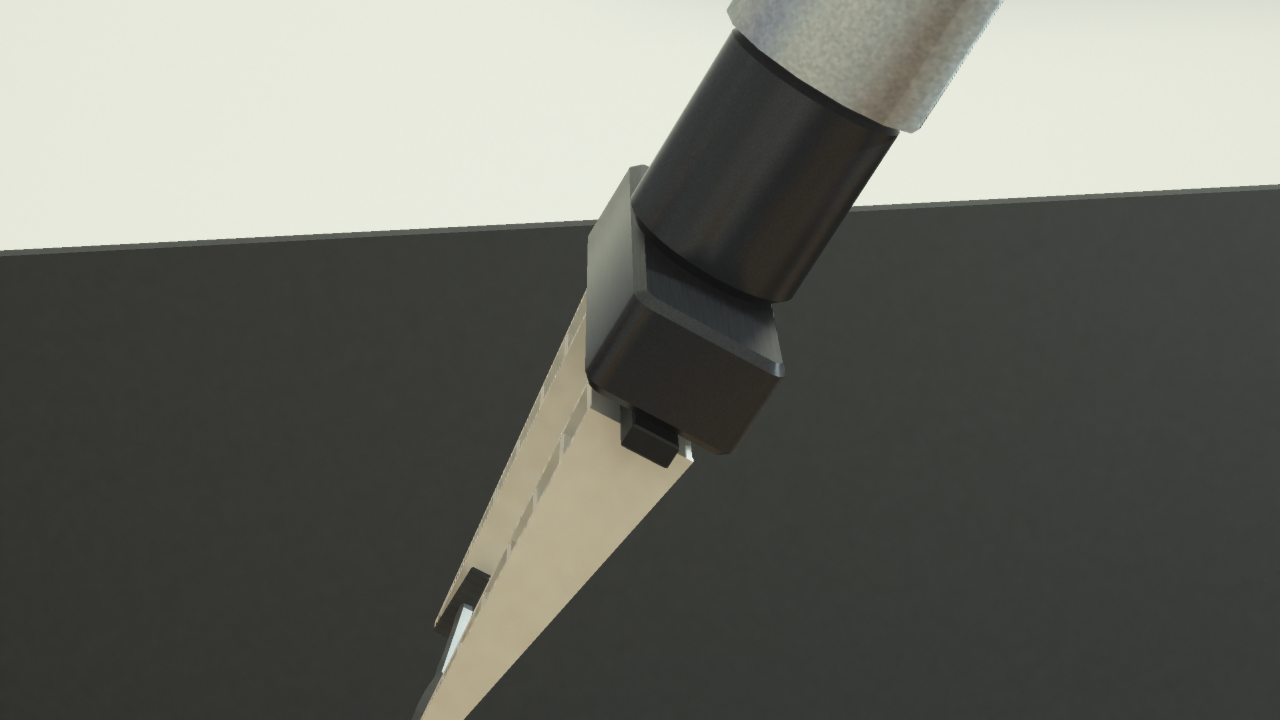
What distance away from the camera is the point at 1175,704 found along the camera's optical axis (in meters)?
1.076

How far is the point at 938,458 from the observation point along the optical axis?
101.7 cm

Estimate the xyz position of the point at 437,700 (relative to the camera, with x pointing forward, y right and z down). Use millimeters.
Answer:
(505, -49, 82)

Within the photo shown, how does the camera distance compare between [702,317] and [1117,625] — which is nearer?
[702,317]

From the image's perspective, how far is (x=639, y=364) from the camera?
447 mm

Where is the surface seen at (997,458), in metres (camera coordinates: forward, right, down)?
(1.025, 0.176, 0.048)

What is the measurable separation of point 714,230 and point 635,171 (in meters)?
0.063

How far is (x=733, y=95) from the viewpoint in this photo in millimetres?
460

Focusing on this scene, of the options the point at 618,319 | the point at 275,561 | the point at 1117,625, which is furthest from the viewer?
the point at 1117,625

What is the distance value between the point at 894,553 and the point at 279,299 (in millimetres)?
324

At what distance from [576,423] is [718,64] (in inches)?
3.46

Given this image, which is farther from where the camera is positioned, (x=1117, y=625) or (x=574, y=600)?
(x=1117, y=625)

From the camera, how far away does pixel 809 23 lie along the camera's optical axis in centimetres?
44.6

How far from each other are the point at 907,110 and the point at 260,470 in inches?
21.14

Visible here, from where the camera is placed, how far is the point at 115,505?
3.010 ft

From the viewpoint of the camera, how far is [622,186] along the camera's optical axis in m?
0.522

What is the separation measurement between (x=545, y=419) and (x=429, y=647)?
1.504 ft

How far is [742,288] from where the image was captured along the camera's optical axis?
470 millimetres

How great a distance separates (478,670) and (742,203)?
0.131m

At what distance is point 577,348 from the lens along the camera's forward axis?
20.57 inches

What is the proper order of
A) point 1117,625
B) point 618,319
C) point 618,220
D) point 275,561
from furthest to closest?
point 1117,625 > point 275,561 > point 618,220 > point 618,319

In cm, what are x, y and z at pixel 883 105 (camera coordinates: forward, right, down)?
(45.2, 5.3, -5.5)

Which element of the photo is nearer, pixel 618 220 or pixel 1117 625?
pixel 618 220
